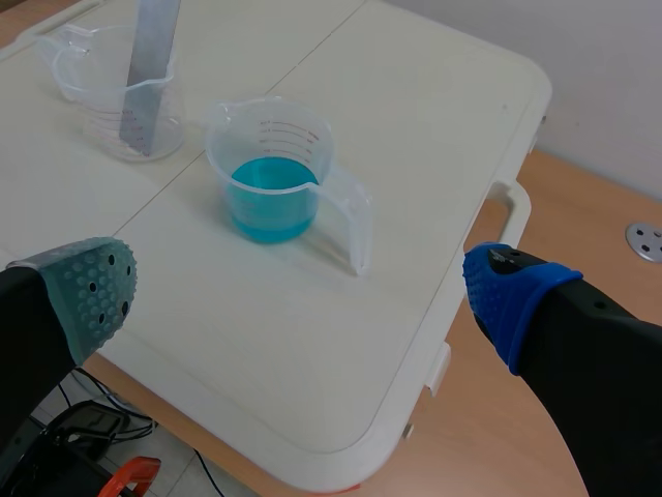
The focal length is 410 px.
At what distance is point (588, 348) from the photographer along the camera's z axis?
73 millimetres

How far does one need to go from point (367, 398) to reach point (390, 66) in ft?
1.250

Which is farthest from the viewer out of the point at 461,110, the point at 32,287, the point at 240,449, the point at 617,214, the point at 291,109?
the point at 617,214

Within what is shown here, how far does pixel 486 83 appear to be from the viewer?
1.593 feet

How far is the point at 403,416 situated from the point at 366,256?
126 millimetres

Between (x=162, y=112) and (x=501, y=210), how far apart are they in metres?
0.329

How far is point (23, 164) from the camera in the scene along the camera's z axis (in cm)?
36.3

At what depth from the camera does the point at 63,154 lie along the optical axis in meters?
0.372

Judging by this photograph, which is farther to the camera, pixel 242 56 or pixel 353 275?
pixel 242 56

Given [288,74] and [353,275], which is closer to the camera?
[353,275]

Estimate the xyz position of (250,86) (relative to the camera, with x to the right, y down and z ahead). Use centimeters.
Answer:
(-9.5, -17.6, 44.5)

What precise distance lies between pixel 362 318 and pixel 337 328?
0.022 m

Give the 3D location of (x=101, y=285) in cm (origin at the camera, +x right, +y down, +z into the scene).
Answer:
(-5.7, 0.9, 9.7)

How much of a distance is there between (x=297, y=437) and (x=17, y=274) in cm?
23.1

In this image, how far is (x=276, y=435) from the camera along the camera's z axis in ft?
0.888

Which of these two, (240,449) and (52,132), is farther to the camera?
(52,132)

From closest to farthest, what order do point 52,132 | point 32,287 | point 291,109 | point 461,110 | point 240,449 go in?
point 32,287
point 240,449
point 291,109
point 52,132
point 461,110

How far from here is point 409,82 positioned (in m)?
0.473

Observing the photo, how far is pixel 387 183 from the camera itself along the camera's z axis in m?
0.392

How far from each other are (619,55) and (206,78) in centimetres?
58.6

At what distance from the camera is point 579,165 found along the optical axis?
29.75 inches

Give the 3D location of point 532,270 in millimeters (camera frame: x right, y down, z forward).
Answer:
(43, 5, 89)

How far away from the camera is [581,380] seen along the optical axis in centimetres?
7.5
